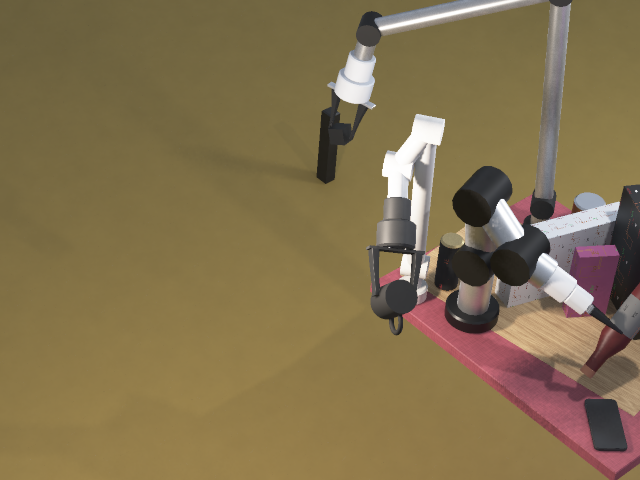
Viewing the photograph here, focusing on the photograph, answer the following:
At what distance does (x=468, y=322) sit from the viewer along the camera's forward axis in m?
3.436

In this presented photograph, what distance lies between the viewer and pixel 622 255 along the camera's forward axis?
348.3 centimetres

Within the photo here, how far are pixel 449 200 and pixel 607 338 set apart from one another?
63.34 inches

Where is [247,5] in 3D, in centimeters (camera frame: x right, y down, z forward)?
(-25.7, -83.1, 561.5)

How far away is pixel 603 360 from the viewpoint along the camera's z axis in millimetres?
3284

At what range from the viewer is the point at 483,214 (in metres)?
3.255

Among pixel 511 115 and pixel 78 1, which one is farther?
pixel 78 1

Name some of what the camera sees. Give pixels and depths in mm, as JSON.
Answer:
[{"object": "block", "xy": [340, 133], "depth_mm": 3648}, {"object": "box", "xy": [594, 274], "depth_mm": 3442}]

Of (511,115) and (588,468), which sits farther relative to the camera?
(511,115)

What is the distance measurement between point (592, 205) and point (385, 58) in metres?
1.881

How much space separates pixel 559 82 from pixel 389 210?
55.5cm

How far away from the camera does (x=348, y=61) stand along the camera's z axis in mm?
3547

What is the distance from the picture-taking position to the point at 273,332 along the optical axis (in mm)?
4336

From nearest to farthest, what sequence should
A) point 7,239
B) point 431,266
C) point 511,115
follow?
point 431,266
point 7,239
point 511,115

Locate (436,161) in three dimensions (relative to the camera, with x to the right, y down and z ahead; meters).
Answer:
(0.366, -0.247, 4.979)

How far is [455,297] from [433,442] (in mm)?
690

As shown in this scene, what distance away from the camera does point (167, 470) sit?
12.899ft

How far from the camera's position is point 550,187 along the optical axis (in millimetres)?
3625
